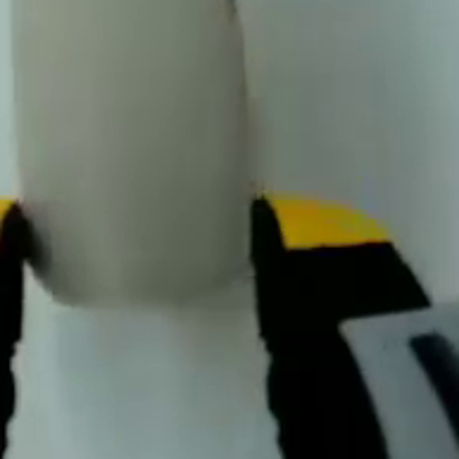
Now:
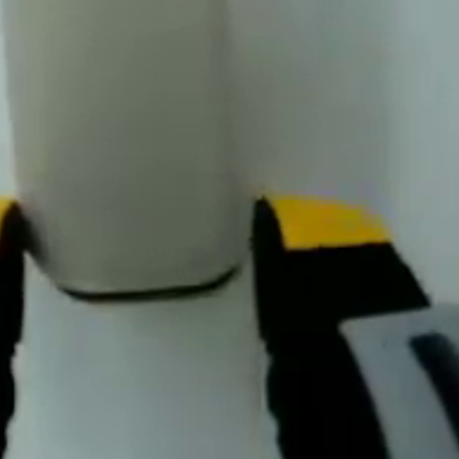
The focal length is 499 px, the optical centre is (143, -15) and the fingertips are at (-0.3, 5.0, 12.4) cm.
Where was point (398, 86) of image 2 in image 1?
[419, 83]
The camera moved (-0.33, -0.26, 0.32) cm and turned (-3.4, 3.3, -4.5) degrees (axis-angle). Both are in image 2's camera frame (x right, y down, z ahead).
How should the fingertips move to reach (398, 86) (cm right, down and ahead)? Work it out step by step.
Match in image 1: (419, 83)
Lens distortion: too large to triangulate
Depth by eye ≈ 13.9 cm
Right of the camera ≈ 8.0 cm
Down from the camera ≈ 3.2 cm
From the fingertips = (right, down, depth) − fingertips = (8.0, 3.2, 13.9) − (-0.3, 5.0, 12.4) = (8.3, -1.8, 1.5) cm
Between the fingers? no
